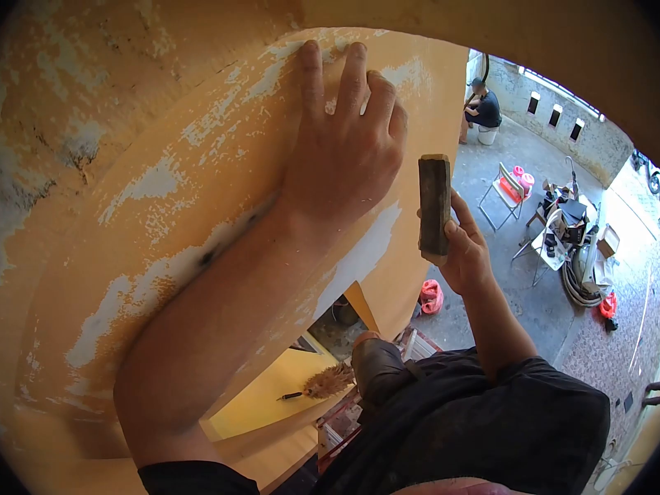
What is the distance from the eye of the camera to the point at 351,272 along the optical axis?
1.358ft

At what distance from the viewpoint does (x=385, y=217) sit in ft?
1.245

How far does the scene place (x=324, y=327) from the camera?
2.647 metres

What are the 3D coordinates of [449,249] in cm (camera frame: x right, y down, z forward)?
(15.3, 0.3, 30.1)

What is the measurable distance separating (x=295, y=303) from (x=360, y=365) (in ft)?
1.592

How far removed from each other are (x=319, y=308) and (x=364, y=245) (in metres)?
0.124

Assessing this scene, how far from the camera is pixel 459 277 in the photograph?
0.315 meters

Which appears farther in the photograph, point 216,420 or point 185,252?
point 216,420

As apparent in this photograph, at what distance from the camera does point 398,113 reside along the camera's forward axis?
169mm

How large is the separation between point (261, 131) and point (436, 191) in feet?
0.681

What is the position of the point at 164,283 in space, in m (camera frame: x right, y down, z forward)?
(-0.124, 0.028, 0.160)

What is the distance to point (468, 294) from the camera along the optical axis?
0.317m

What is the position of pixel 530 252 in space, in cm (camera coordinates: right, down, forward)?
(239.9, 7.5, 233.8)

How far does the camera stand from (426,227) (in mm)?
299

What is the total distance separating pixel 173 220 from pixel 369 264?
0.356m

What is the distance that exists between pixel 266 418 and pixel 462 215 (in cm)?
66.9

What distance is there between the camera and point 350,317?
8.501ft

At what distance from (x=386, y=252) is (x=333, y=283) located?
0.146 meters

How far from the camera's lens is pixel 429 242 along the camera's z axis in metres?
0.298
